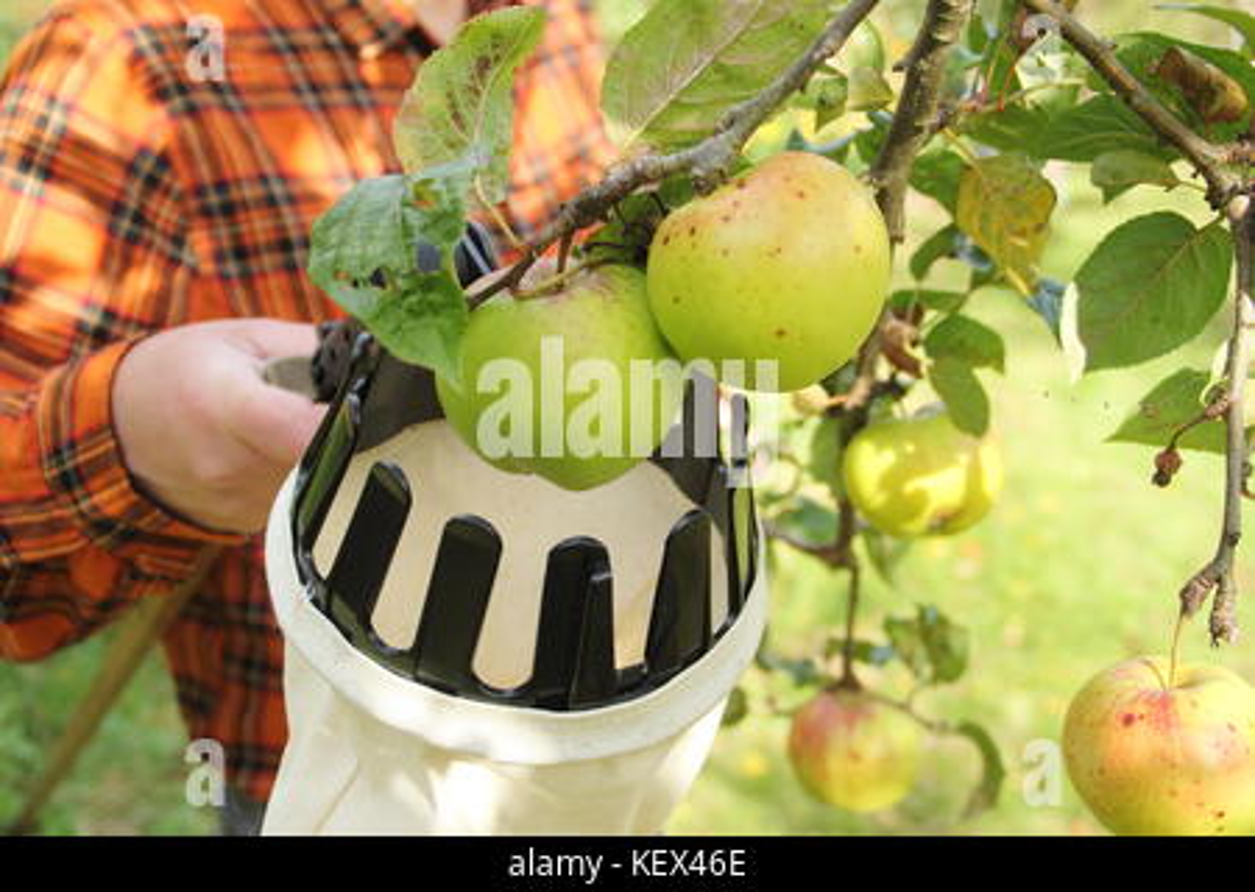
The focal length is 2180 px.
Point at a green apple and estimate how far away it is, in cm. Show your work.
Pixel: (773, 271)
Edge pixels: (665, 333), (879, 213)
Size in the image = √((879 - 665)² + (333 - 213)²) = 245 px
Real size ≈ 6.9 cm
Distance from the camera = focal length × real size / size in the image = 2180 × 6.9 / 245 = 61.4 cm
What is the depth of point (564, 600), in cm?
71.3
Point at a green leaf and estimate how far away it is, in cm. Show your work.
Pixel: (391, 260)
Edge pixels: (389, 177), (416, 363)
Size in the image = √((416 - 389)² + (363 - 177)²) = 188 px
Real size ≈ 5.1 cm
Distance from the camera = focal length × real size / size in the image = 2180 × 5.1 / 188 = 59.1 cm
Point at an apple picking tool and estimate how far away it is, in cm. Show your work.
Pixel: (500, 614)
Edge pixels: (271, 536), (729, 692)
Size in the image = √((729 - 271)² + (692 - 536)²) = 484 px
Real size ≈ 16.6 cm
Distance from the camera = focal length × real size / size in the image = 2180 × 16.6 / 484 = 74.8 cm
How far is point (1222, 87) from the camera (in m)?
0.706
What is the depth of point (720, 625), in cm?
77.3
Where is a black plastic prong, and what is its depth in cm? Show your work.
Pixel: (455, 603)
Edge pixels: (439, 687), (475, 517)
Size in the image = √((475 - 439)² + (687 - 517)²) = 174 px
Real size ≈ 5.7 cm
Distance from the camera = focal length × real size / size in the image = 2180 × 5.7 / 174 = 71.4 cm
